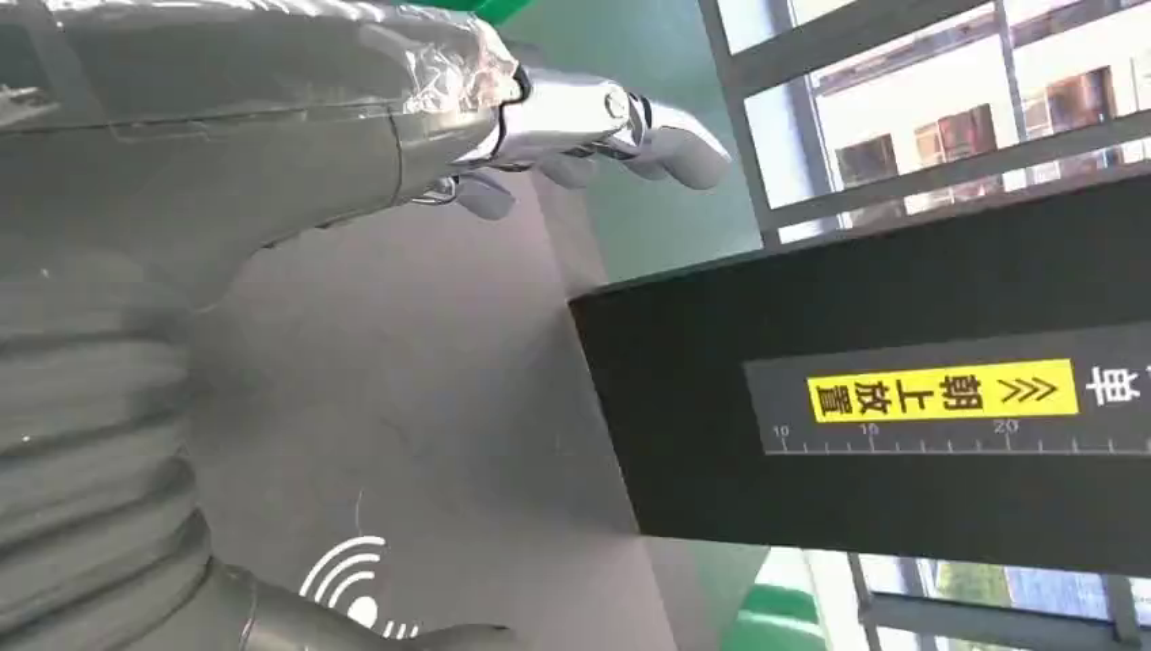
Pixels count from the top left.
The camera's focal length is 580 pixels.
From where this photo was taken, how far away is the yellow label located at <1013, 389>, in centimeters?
18.8 centimeters
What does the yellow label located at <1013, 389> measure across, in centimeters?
1.8 centimeters
